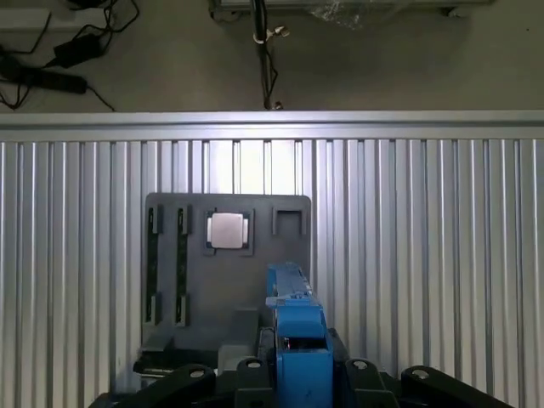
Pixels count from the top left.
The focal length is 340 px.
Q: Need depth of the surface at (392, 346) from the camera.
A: 41.9 cm
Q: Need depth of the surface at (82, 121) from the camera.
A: 42.7 cm
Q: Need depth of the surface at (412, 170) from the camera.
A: 42.6 cm
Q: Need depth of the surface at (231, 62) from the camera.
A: 128.0 cm
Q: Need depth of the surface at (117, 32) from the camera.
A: 128.8 cm
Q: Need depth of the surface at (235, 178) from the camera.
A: 42.8 cm
